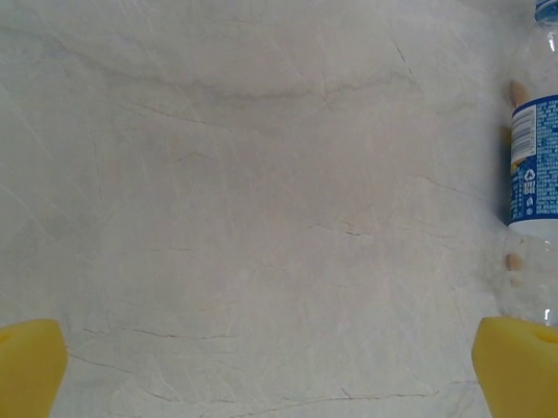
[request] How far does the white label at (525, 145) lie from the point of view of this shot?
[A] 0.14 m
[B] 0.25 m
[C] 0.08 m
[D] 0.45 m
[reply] B
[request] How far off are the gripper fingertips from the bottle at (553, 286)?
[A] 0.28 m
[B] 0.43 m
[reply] A
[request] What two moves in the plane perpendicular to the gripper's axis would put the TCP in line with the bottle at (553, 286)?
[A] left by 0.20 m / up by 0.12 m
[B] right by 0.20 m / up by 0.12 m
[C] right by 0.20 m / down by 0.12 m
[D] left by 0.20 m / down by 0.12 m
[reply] C
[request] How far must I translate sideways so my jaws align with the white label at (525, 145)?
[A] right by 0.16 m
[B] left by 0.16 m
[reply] A
